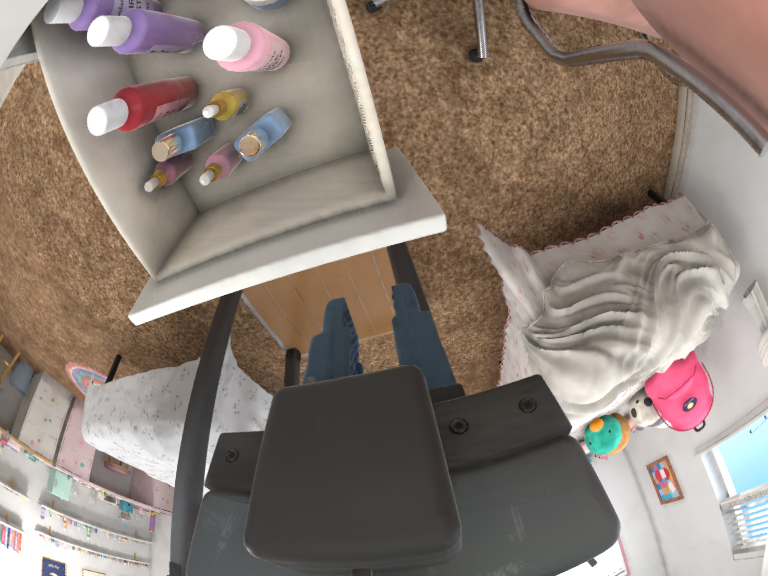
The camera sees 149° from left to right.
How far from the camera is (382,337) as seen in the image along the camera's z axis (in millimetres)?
1370

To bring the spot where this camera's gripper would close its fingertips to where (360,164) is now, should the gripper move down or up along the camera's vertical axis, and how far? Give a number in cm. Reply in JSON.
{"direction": "up", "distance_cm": 14.9}

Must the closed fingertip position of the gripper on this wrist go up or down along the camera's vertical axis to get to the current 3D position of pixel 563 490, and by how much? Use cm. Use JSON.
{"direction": "down", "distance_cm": 2.6}

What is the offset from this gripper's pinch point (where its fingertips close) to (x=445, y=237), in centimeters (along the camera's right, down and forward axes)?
(22.9, -19.7, 88.5)

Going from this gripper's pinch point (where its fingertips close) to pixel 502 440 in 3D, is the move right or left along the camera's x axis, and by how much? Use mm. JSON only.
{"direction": "right", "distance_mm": 32}

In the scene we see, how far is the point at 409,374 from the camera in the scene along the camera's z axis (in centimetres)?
5.2

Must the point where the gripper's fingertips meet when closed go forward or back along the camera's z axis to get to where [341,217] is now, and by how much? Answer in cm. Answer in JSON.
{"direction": "forward", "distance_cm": 7.9}

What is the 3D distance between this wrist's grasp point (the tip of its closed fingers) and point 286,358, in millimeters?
1030

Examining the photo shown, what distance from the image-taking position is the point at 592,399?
0.574 m

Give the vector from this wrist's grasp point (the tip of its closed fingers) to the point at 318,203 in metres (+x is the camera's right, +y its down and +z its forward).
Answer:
(-0.053, -0.089, 0.093)

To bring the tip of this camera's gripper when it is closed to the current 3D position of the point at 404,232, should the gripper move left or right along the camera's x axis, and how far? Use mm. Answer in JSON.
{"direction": "right", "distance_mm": 20}

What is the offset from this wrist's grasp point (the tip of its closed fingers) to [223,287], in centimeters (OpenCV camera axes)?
(-12.8, -1.4, 6.2)

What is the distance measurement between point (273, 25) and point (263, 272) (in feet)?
0.904

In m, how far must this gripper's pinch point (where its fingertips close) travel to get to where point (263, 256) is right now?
0.119

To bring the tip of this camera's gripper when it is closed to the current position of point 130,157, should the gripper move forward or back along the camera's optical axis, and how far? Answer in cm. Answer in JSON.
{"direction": "forward", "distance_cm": 5.5}

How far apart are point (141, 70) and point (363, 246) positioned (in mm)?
367

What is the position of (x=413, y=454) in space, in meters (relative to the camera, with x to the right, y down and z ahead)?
(0.004, 0.024, 0.038)

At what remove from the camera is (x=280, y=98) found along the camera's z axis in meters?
0.276

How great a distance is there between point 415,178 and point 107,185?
0.305 m

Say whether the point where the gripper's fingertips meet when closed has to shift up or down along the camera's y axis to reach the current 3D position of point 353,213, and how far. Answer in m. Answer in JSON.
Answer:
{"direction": "up", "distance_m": 0.075}
